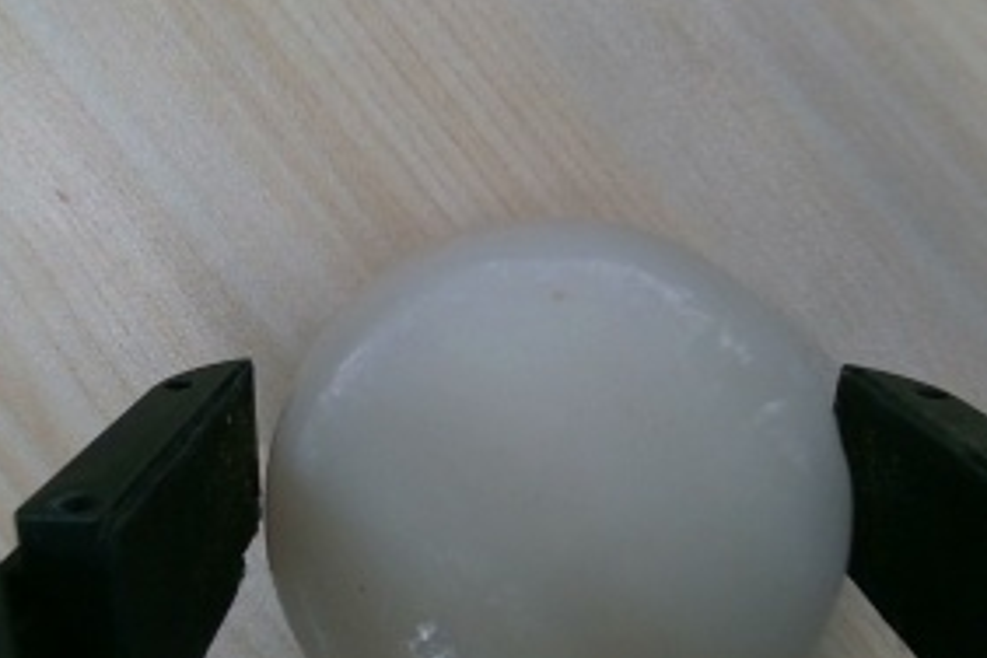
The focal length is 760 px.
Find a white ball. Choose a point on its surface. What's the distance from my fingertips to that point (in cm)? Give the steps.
Where the fingertips would meet: at (523, 404), depth ~ 11.2 cm
White ball: at (561, 516), depth ~ 7.8 cm
Forward = object depth - fingertip depth = 7.8 - 11.2 = -3.4 cm
Right of the fingertips ~ 0.1 cm
Down from the fingertips ~ 0.9 cm
Distance = sqrt(forward**2 + right**2 + down**2) = sqrt((-3.4)**2 + 0.1**2 + 0.9**2) = 3.5 cm
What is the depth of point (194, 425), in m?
0.078
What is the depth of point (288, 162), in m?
0.111
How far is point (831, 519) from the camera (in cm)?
7.2
